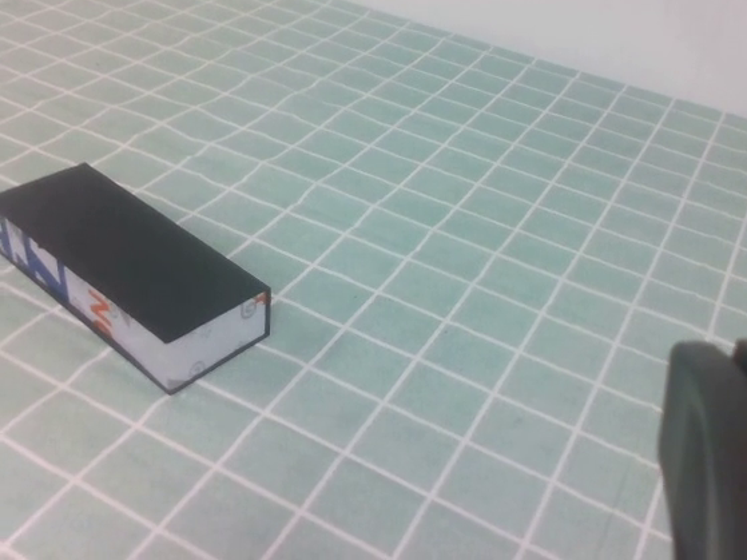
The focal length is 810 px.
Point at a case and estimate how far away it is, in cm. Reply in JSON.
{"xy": [127, 271], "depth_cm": 43.5}
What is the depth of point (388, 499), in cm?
39.1
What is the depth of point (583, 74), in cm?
80.5
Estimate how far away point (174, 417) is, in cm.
41.4
